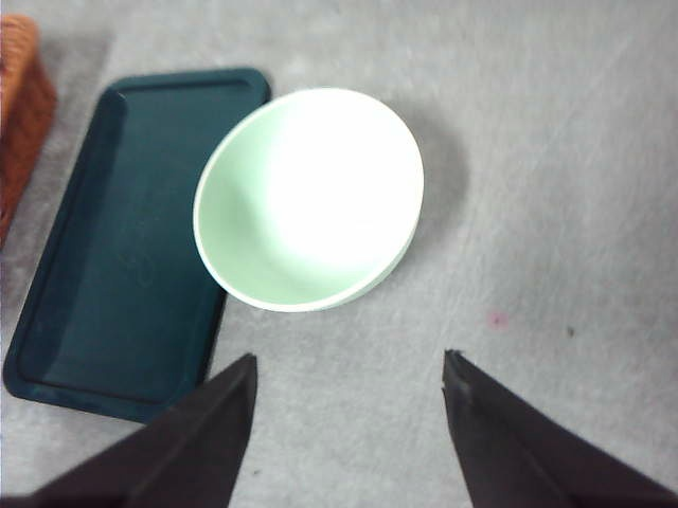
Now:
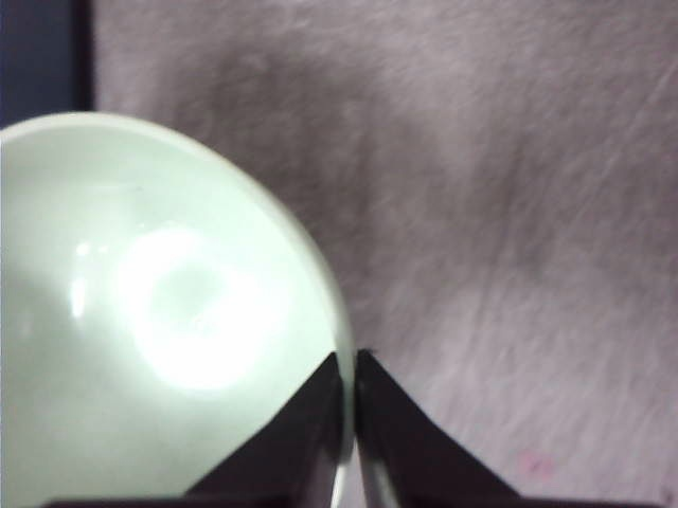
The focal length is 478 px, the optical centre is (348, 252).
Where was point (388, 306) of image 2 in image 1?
[417, 237]
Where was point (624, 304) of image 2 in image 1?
[541, 230]
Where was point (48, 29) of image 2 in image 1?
[243, 101]
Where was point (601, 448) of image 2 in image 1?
[532, 306]
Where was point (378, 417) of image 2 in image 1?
on the gripper
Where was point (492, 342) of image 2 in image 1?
[473, 252]
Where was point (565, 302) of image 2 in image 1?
[512, 230]
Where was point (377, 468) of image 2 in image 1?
on the gripper
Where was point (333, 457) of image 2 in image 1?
on the gripper
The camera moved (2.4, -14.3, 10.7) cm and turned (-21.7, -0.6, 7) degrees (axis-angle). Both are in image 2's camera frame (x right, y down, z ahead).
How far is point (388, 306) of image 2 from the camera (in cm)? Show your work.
Match in image 1: (417, 237)
Lens distortion: small
Corrected for the turn = (417, 237) rotated by (21.7, 0.6, -7) degrees = (414, 35)
Disparity in y = 35 - 306 = -271 px
Pixels from centre = 35 - 252 = -217 px
Depth = (focal length · move down - pixels from centre · move ahead) / disparity = (478 · (-14.3) - (-217) · 10.7) / (-271) = (-6835.4 - (-2321.9)) / (-271) = -4513.5 / (-271) = 16.7 cm
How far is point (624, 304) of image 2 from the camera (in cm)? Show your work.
Match in image 1: (541, 230)
Lens distortion: small
Corrected for the turn = (541, 230) rotated by (21.7, 0.6, -7) degrees = (551, 8)
Disparity in y = 8 - 304 = -296 px
Pixels from centre = 8 - 252 = -244 px
Depth = (focal length · move down - pixels from centre · move ahead) / disparity = (478 · (-14.3) - (-244) · 10.7) / (-296) = (-6835.4 - (-2610.8)) / (-296) = -4224.6 / (-296) = 14.3 cm
